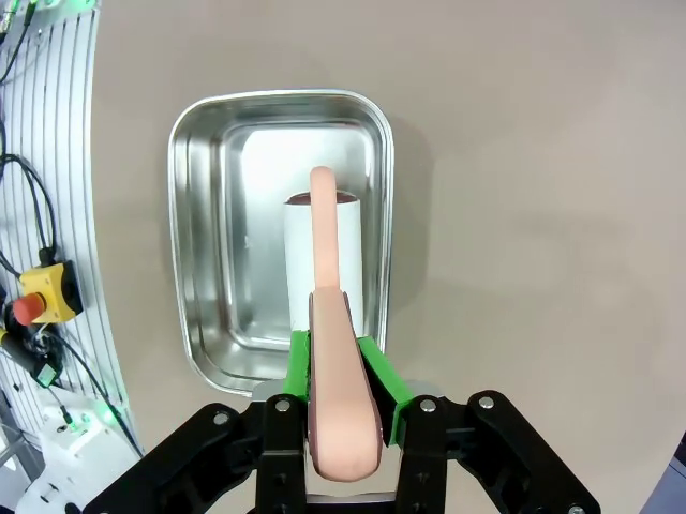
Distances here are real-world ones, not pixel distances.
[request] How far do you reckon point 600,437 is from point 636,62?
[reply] 329 mm
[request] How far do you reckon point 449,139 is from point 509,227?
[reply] 73 mm
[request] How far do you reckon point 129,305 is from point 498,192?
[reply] 305 mm
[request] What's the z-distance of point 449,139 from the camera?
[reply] 240 mm
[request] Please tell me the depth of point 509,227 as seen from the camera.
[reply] 250 mm
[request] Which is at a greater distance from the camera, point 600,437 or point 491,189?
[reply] Point 600,437
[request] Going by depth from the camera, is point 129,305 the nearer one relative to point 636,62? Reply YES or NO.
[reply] NO
